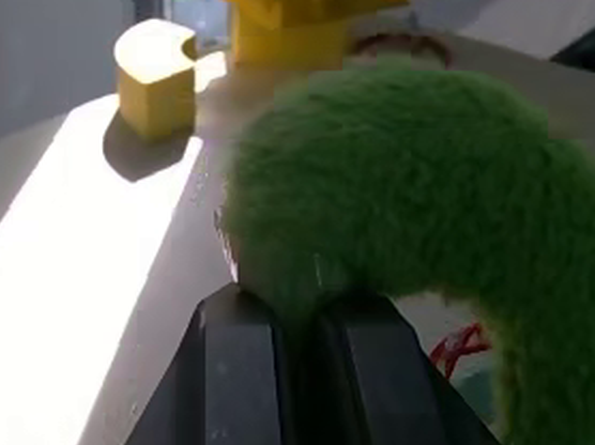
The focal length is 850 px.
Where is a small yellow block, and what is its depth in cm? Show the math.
Pixel: (155, 54)
Opposite edges: (118, 80), (193, 80)
Size in pixels = 193 - 118 = 75 px
True size ~ 5.3 cm
Distance from the camera = focal length * true size / size in pixels = 850 * 5.3 / 75 = 60.1 cm
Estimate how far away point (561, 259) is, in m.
0.095
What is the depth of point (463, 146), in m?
0.095
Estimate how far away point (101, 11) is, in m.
0.893
